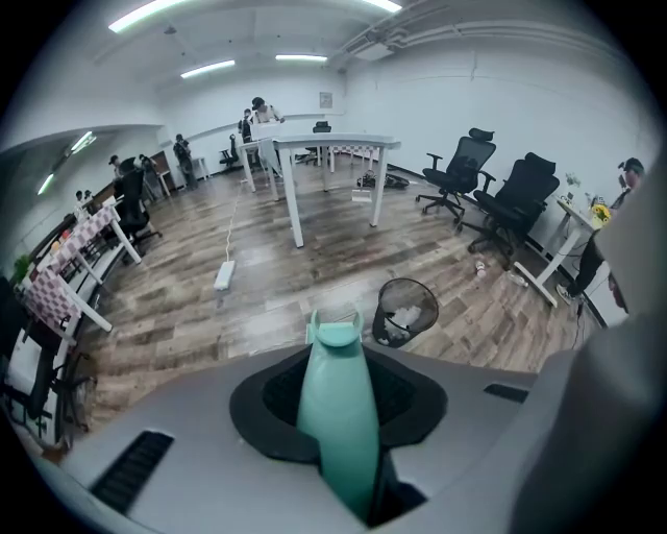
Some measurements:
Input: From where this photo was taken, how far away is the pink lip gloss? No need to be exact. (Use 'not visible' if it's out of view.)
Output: not visible
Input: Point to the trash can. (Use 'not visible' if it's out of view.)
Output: x=405, y=311
